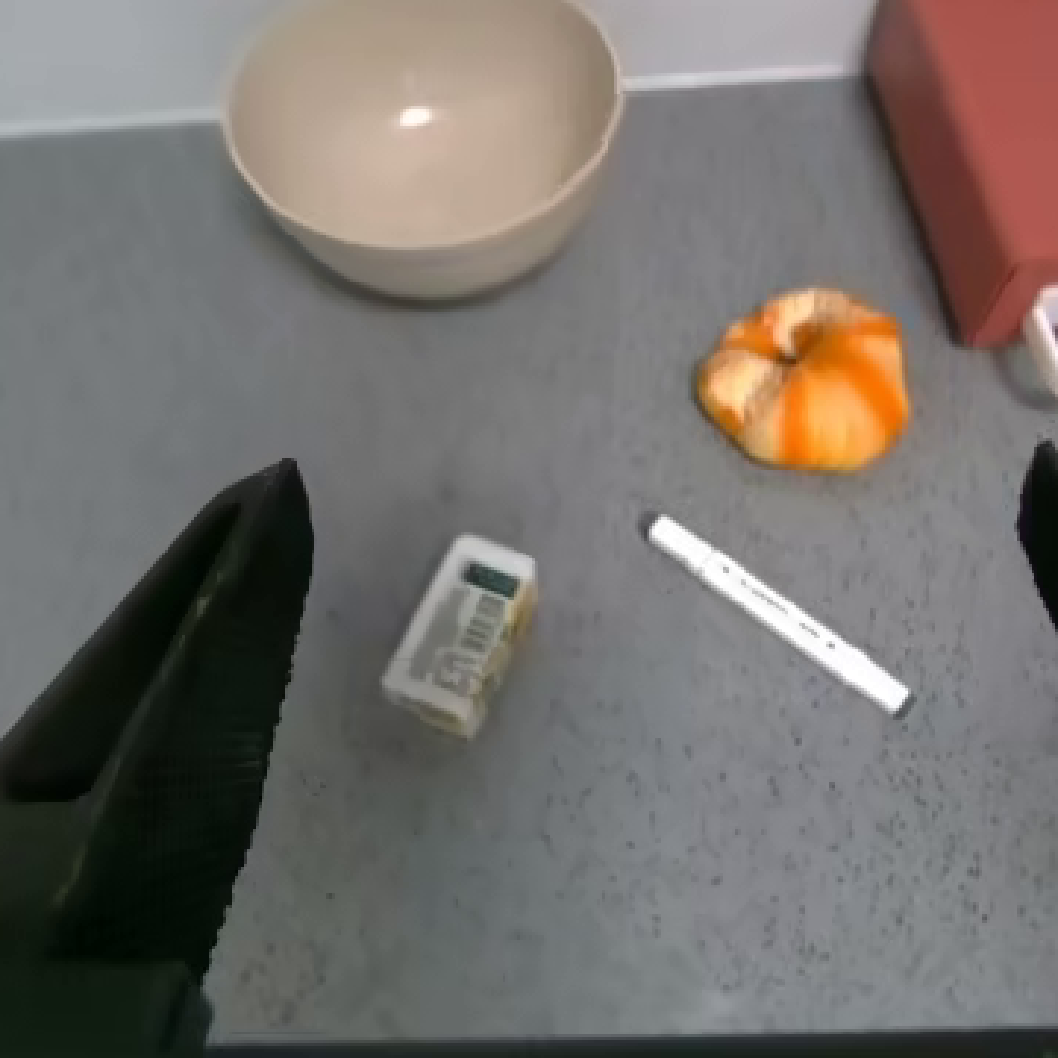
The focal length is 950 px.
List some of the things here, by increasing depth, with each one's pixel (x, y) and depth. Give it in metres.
1. white eraser: [456, 648], 0.410 m
2. white marker: [836, 656], 0.437 m
3. beige bowl: [412, 148], 0.552 m

